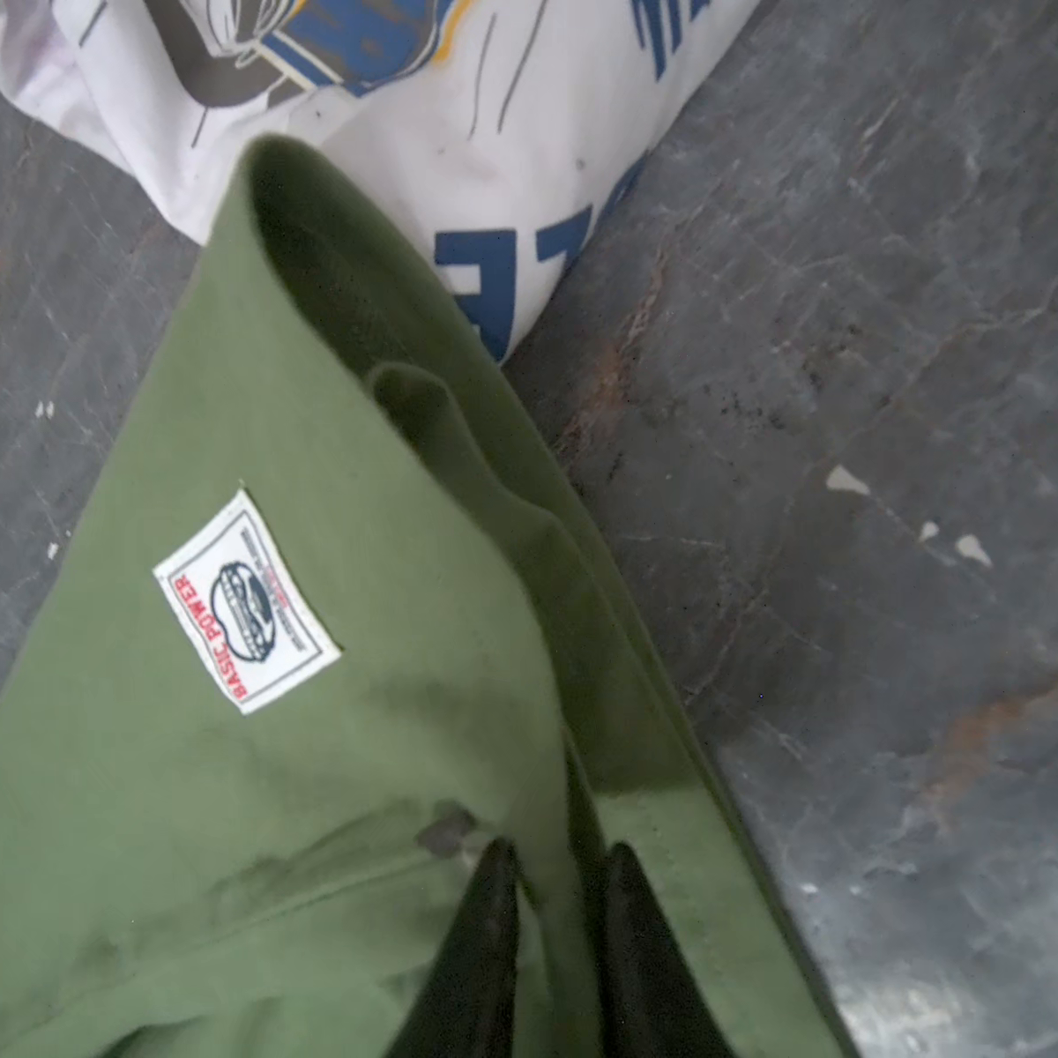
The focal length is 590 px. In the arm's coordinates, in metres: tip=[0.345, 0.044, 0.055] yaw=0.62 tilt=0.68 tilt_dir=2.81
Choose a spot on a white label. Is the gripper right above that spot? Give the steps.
White label: pixel (248, 600)
Going straight down, the gripper lands at: (623, 796)
Gap right in the picture ~ -0.081 m
Gap up in the picture ~ 0.038 m
Picture right, in the arm's axes = (cos(yaw), sin(yaw)) = (cos(0.62), sin(0.62)) = (0.814, 0.581)
Picture up, in the arm's axes = (-sin(yaw), cos(yaw)) = (-0.581, 0.814)
Move = gap right * picture right + gap up * picture up = -0.081 * (0.814, 0.581) + 0.038 * (-0.581, 0.814) = (-0.088, -0.016) m
New position = tip + move = (0.345, 0.044) + (-0.088, -0.016) = (0.257, 0.028) m
Distance to move = sqrt((-0.088)**2 + (-0.016)**2) = 0.089 m
Lined up (within 0.02 m)? 0.089 >= 0.02, so no
